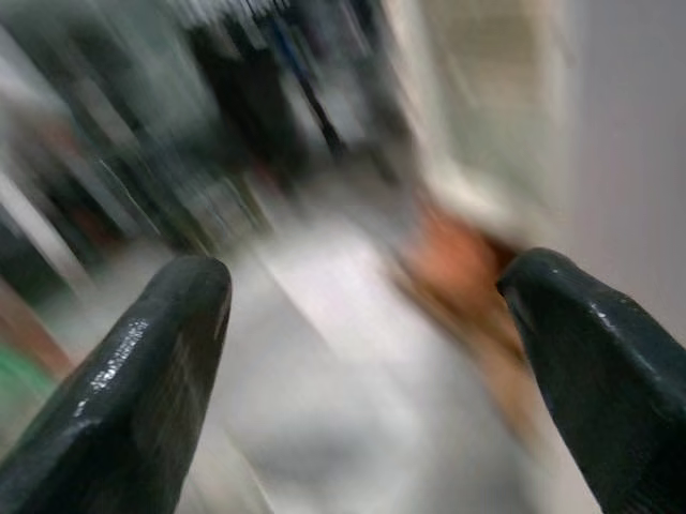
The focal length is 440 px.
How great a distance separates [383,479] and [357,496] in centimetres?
5.9

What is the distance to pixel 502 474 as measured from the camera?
79.8 centimetres

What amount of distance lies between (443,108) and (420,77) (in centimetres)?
7.7

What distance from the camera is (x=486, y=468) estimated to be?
2.657ft

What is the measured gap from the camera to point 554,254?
92mm

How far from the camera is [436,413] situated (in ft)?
2.940

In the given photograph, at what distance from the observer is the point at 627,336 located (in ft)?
0.217

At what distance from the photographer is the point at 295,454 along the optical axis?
3.048ft

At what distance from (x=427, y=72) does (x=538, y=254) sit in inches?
33.10

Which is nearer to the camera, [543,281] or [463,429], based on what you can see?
[543,281]

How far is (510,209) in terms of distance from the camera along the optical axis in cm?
88.4

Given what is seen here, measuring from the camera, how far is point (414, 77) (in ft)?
2.712

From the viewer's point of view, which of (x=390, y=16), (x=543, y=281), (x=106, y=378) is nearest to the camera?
(x=106, y=378)

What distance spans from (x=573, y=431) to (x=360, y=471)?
2.903 ft

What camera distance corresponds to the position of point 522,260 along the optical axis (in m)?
0.095

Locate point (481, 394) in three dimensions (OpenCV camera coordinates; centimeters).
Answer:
(28.5, 29.6, 89.3)

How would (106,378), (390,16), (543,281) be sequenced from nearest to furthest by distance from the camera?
(106,378)
(543,281)
(390,16)

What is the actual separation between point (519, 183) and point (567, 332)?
84.6 cm

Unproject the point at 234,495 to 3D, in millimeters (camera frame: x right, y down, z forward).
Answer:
(-229, 514, 910)

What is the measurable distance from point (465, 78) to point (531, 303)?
81.9 centimetres

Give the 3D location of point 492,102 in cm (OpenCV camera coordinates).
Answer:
(27.7, -27.5, 80.6)

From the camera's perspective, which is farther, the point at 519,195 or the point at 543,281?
the point at 519,195
